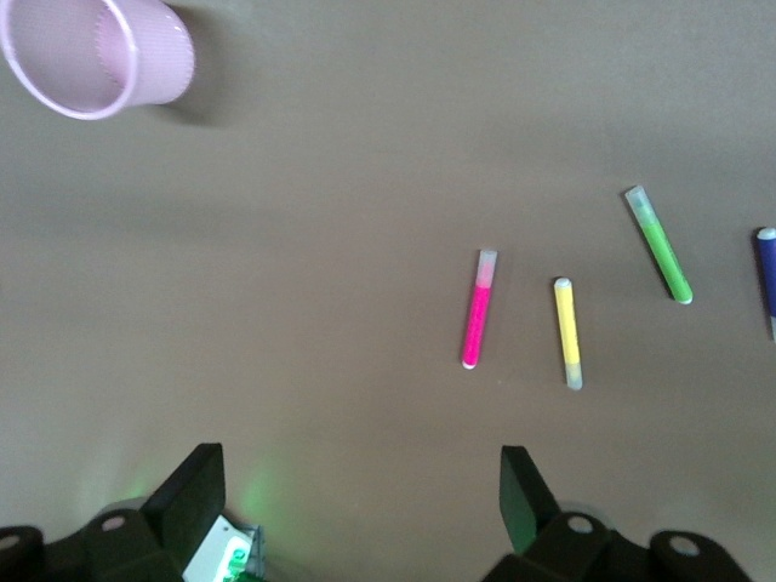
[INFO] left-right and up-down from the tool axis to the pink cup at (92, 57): 23.1 cm left and 23.6 cm up
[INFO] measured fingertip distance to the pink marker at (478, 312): 32.6 cm
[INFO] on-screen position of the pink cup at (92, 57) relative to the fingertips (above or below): above
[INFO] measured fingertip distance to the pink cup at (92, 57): 40.4 cm
